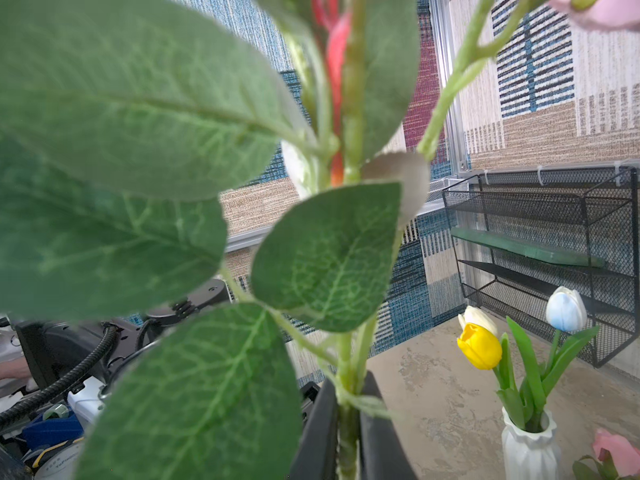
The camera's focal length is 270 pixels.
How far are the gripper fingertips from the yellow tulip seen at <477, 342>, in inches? The distance from the fingertips to the yellow tulip seen at <477, 342> is 8.1 in.
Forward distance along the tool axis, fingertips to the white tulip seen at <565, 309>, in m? Depth-wise, along the approach, the white tulip seen at <565, 309> lies in front of the fingers by 0.164 m.
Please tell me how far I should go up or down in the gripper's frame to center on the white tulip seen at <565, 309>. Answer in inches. For the arm to point straight at the white tulip seen at <565, 309>, its up/down shift in the end effector's frame is 4.1 in down.
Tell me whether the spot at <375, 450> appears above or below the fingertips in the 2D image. In the 2D image, the spot at <375, 450> is below the fingertips.
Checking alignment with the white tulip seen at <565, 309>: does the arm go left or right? The lateral correction needed for the white tulip seen at <565, 309> is to the right.
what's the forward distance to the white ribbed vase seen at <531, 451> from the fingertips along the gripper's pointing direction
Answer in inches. The remaining forward travel before the fingers are even with the white ribbed vase seen at <531, 451> is 4.4 in.
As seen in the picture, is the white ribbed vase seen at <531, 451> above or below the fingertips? In the picture, the white ribbed vase seen at <531, 451> is below the fingertips.
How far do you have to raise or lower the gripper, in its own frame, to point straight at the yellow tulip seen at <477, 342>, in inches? For the arm to point straight at the yellow tulip seen at <477, 342>, its up/down shift in the gripper frame is 4.3 in down.
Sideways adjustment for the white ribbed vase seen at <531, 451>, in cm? In the left-right direction, the white ribbed vase seen at <531, 451> is displaced from the claw by 20.3 cm to the right.
